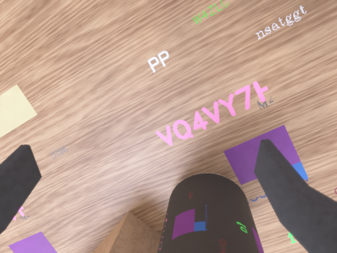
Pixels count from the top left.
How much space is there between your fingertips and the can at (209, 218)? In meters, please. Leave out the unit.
0.071

